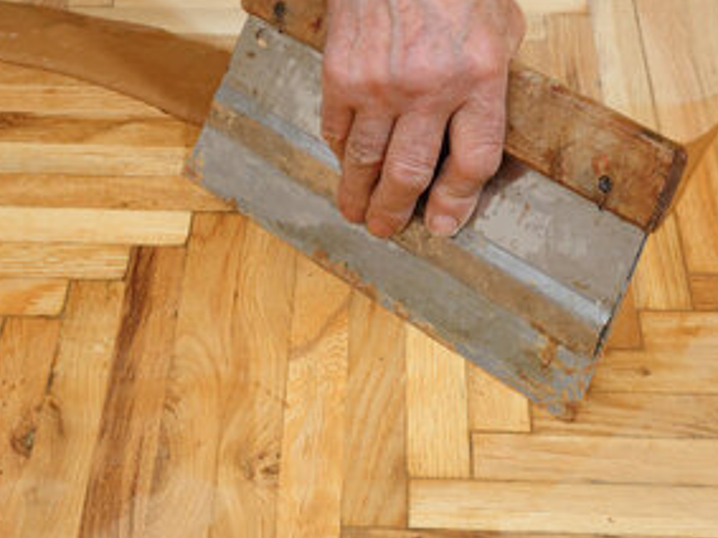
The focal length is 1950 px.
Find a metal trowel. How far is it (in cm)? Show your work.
Position in the image: (518, 222)
Edge pixels: (224, 79), (620, 293)
Span in pixels = √((620 − 224)² + (293 − 79)²) = 450 px
Real span ≈ 21.6 cm
Depth = focal length × real span / span in pixels = 1950 × 21.6 / 450 = 93.6 cm
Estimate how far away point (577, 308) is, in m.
0.92
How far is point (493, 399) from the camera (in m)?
0.94
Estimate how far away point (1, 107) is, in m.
1.11
